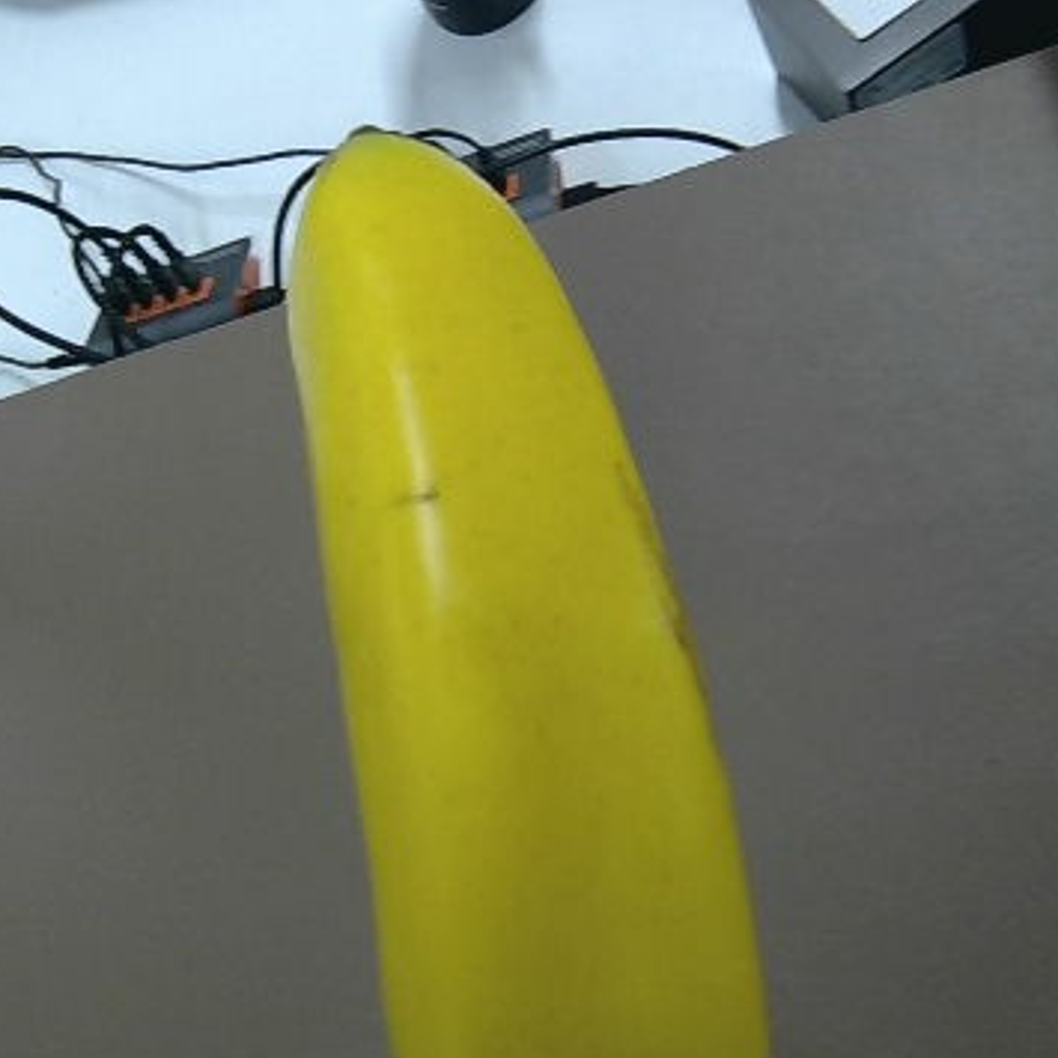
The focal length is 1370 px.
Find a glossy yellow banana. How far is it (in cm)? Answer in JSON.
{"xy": [561, 898], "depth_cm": 12.9}
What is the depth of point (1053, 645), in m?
0.412
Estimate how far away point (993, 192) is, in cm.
47.2
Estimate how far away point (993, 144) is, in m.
0.479
